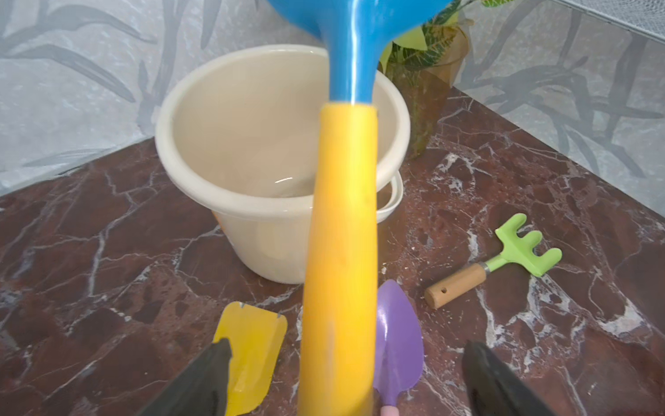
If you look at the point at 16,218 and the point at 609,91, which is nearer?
the point at 16,218

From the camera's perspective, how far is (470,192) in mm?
458

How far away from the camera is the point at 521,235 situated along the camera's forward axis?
0.415 metres

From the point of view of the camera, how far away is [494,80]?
0.620 meters

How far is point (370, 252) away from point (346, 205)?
0.014 m

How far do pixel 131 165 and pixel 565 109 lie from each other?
761 millimetres

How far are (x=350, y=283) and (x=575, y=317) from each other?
41.0cm

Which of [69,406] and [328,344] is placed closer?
[328,344]

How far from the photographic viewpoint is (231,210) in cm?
20.2

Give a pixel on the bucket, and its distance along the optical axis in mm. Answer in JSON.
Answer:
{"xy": [260, 242], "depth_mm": 264}

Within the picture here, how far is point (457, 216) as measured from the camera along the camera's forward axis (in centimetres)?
43.2

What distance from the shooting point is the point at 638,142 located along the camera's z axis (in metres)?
0.481

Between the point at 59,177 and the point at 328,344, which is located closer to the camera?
the point at 328,344

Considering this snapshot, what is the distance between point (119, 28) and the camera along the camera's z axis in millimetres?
416

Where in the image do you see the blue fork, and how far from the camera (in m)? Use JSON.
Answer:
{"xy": [342, 246], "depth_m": 0.080}

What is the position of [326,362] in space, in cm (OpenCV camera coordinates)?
(-0.1, 3.7, 7.9)

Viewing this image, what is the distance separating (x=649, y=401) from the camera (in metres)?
0.308

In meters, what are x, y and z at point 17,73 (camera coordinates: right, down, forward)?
(-0.398, -0.161, 0.384)

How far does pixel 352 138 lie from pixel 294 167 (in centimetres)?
35.7
